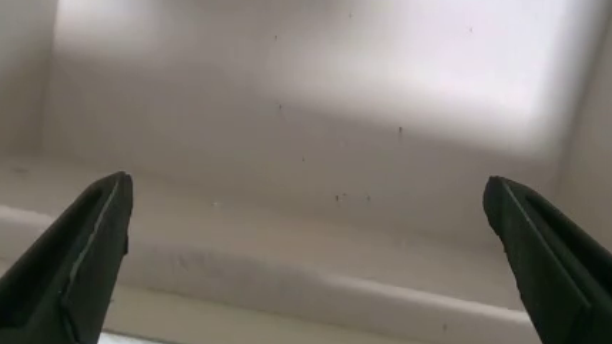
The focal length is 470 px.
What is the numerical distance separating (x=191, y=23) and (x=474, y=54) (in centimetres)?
17.0

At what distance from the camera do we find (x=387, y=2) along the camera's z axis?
0.284m

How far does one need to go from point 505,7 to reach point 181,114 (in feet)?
0.668

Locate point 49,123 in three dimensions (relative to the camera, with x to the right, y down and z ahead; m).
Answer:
(-0.153, -0.029, 0.272)

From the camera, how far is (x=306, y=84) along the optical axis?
0.285 metres

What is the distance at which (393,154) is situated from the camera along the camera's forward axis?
29.7 cm

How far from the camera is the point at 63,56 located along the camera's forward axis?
0.267 metres

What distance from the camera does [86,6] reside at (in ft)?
0.864

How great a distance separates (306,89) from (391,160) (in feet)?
0.228

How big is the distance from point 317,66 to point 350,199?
8.4 cm

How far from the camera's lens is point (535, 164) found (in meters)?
0.307

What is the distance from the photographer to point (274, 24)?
27.8 cm

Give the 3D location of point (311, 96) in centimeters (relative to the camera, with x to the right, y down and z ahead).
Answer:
(0.3, -4.5, 28.6)

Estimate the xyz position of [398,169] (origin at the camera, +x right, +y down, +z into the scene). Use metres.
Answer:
(0.058, -0.001, 0.298)

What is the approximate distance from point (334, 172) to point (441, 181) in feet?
0.225

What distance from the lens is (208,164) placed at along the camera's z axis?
0.933 feet

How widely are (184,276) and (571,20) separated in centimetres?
27.6

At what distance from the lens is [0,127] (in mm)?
227
